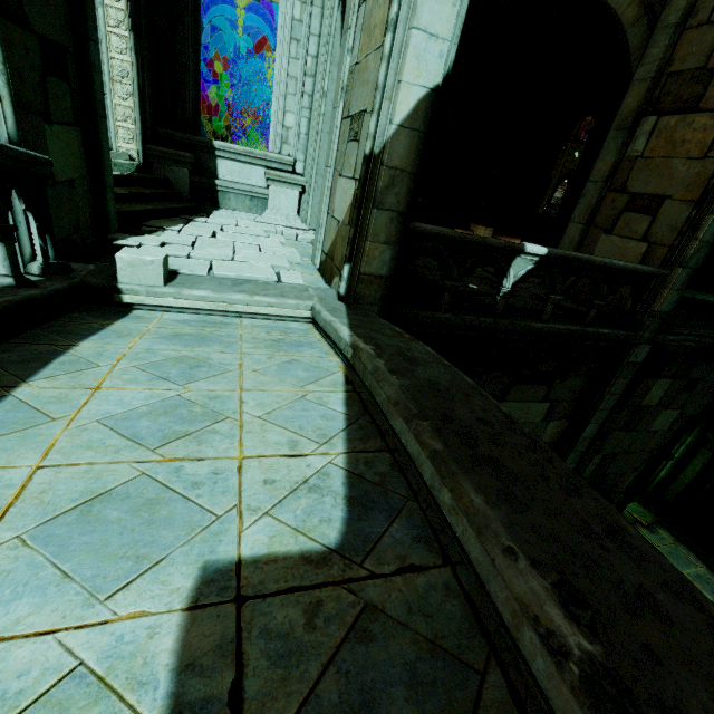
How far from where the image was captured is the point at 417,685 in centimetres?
120

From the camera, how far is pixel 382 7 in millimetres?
4148

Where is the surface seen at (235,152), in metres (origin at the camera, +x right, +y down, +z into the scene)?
(-2.90, -4.91, 8.56)

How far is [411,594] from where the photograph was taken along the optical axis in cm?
146

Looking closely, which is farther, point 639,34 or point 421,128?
point 639,34

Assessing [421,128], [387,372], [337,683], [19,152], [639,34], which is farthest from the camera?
[639,34]

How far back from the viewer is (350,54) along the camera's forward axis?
525 centimetres

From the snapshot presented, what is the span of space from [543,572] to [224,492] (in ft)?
4.61

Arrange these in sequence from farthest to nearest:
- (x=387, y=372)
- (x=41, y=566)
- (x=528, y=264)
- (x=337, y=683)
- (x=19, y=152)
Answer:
(x=528, y=264), (x=19, y=152), (x=387, y=372), (x=41, y=566), (x=337, y=683)

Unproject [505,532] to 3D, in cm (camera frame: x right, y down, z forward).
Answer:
(60, 70, 143)

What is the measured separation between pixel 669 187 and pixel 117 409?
29.3 ft

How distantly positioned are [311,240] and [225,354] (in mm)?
6025

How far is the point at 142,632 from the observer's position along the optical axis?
1.18 meters

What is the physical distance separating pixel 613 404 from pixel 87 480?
30.0 feet

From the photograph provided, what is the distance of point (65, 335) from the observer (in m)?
3.15

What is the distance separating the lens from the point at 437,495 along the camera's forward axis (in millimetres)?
1735

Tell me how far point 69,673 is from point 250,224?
28.2 feet

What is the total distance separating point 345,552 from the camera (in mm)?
1574

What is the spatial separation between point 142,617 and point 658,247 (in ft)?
28.6

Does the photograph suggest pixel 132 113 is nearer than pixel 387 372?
No

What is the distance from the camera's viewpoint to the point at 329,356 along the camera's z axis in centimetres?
368

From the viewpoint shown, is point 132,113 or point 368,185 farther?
point 132,113

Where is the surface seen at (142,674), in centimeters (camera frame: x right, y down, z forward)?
(-65, 97, 109)
